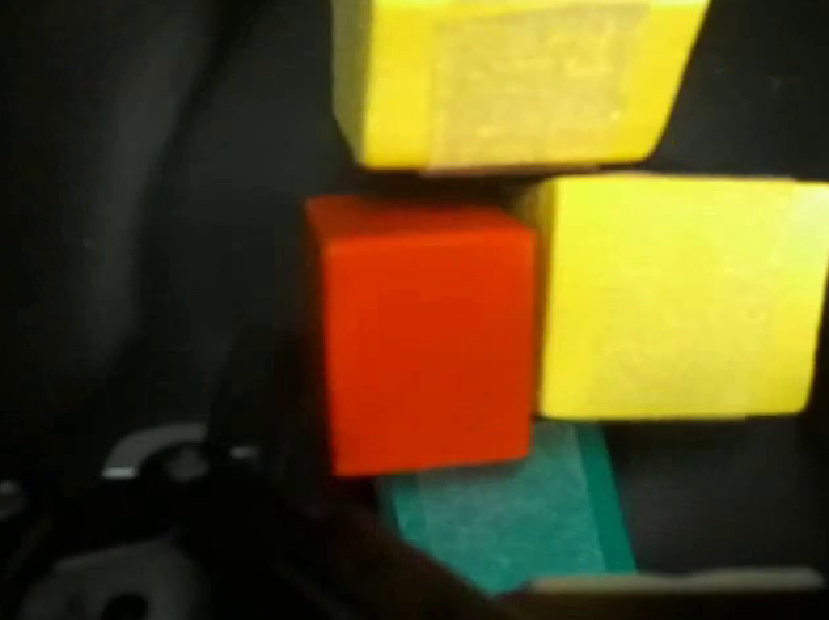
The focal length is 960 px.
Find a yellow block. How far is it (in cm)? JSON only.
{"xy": [685, 298], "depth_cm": 13.2}
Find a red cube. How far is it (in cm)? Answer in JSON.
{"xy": [430, 340], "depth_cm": 12.9}
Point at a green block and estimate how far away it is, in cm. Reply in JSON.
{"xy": [525, 517], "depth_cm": 14.1}
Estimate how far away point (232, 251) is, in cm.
15.0
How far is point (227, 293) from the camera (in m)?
0.152
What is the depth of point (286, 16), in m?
0.140
